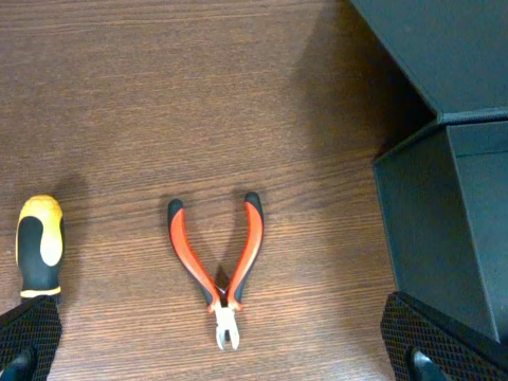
How far do the fingertips need to slide left or right to match up with the red-orange-handled pliers at (223, 300)? (Unit: centimetres) Reply in plain English.
Approximately 0.1cm right.
What's the distance from the claw tips to the yellow-and-black screwdriver handle at (39, 236)? (Unit: centimetres) Reply in plain English.
approx 17.2cm
How far does the arm still need to advance before the fingertips are even with the red-orange-handled pliers at (223, 300)? (Unit: centimetres) Reply in plain English.
Around 11.0cm to go.
